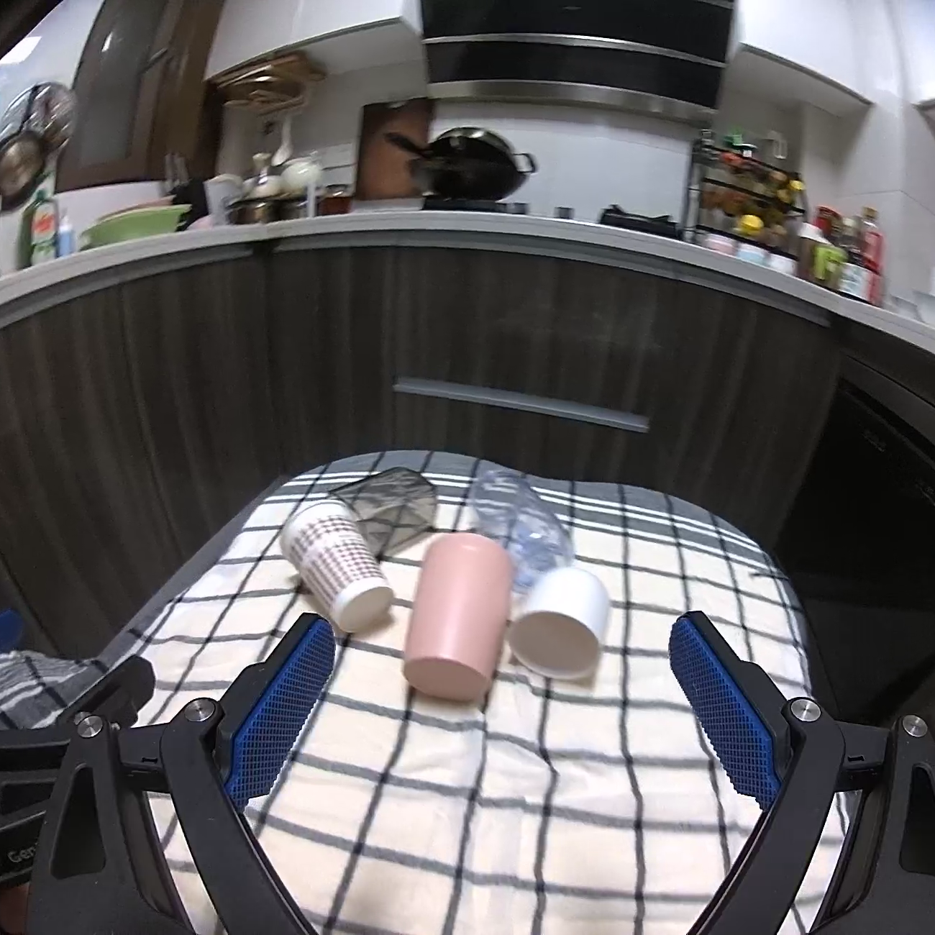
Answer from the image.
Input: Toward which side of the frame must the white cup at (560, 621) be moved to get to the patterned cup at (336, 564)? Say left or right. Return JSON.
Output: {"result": "left"}
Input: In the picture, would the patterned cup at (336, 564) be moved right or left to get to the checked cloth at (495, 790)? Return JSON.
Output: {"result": "right"}
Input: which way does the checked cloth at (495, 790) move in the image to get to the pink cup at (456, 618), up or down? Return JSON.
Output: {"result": "up"}
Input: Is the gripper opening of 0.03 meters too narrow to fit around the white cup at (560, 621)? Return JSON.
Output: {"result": true}
